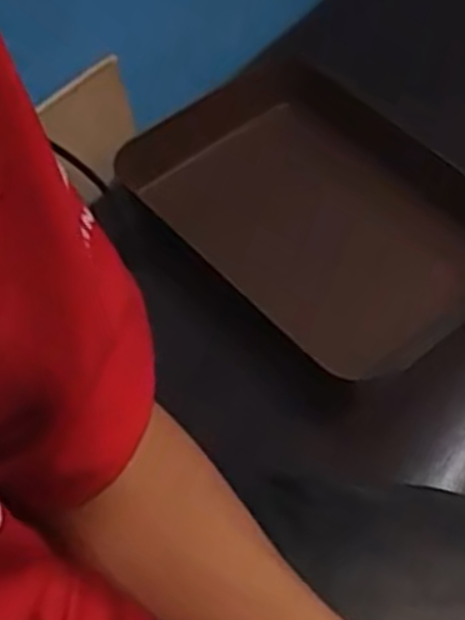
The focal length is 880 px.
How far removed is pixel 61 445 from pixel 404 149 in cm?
39.7

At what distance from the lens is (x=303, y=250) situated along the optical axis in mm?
636

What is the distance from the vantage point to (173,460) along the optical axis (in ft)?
1.303

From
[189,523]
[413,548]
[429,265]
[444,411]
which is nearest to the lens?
[189,523]

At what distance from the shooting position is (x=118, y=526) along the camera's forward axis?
14.93 inches

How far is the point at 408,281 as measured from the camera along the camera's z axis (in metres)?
0.616

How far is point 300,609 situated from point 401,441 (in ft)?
0.719

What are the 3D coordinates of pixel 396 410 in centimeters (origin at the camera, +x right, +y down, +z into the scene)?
(10.9, 6.7, 57.1)

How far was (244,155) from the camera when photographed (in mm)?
673

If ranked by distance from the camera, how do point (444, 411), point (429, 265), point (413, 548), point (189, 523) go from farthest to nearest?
point (429, 265) > point (444, 411) > point (413, 548) > point (189, 523)

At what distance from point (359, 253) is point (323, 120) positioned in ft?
0.395

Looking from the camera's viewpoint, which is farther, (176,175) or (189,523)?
(176,175)

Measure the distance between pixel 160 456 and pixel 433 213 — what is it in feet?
1.120

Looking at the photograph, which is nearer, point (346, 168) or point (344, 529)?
point (344, 529)

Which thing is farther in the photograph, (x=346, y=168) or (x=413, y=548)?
(x=346, y=168)

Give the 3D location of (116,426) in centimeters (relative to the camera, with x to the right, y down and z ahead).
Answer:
(-4.7, 4.9, 36.6)

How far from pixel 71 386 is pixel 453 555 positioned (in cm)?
21.4

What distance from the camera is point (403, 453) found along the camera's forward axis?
56.1 centimetres

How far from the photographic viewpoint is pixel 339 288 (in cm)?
62.4

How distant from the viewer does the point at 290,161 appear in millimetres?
670

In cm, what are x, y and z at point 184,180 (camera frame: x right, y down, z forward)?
(-3.3, -9.3, 66.3)

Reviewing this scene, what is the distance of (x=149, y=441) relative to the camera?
1.299 ft

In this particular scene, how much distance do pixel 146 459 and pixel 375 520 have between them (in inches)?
5.05
